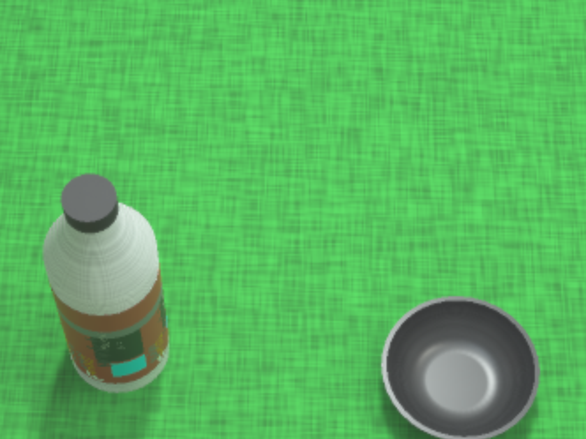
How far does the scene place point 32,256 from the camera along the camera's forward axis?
981 millimetres

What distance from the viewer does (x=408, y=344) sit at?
942mm

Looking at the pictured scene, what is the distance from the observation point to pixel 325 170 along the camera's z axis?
1.02 meters

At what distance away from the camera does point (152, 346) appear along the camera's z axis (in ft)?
2.95

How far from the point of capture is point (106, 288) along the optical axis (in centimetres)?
81.1

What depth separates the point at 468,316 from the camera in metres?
0.95

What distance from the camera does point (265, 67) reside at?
1062 mm

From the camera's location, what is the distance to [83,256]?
799 mm

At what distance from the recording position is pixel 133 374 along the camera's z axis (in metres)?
0.91
